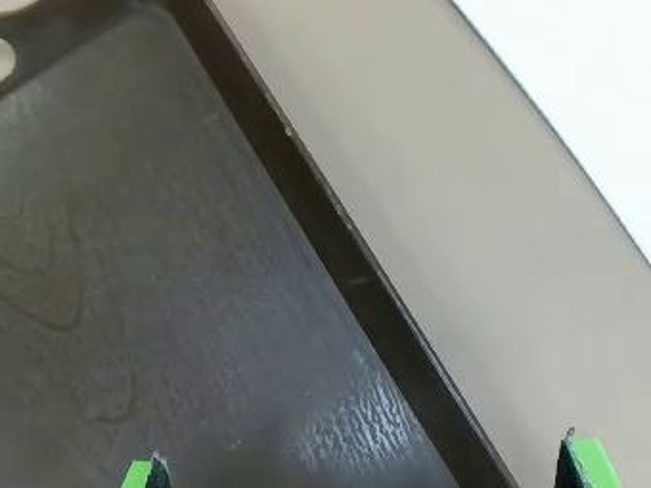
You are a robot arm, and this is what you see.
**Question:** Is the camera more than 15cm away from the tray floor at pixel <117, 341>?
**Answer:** yes

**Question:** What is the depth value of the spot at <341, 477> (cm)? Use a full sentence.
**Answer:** By my estimate, the spot at <341, 477> is 28.4cm from the camera.

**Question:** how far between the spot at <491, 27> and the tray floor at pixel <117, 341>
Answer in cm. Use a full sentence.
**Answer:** The tray floor at pixel <117, 341> lies at a distance from the spot at <491, 27> of about 23.4cm.

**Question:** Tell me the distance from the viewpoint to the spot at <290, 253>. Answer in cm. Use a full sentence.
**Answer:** The spot at <290, 253> is at a depth of 30.5cm.

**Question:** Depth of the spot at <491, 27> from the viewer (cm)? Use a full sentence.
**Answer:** Looking through the camera, the spot at <491, 27> is about 32.6cm away.

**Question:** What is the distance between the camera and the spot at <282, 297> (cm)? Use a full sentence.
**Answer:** The spot at <282, 297> has a depth from the camera of 30.1cm.

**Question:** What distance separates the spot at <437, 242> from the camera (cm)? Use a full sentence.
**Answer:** From the lens, the spot at <437, 242> is about 30.7cm away.

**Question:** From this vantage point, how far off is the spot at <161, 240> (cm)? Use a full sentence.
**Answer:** The depth of the spot at <161, 240> is 31.0cm.

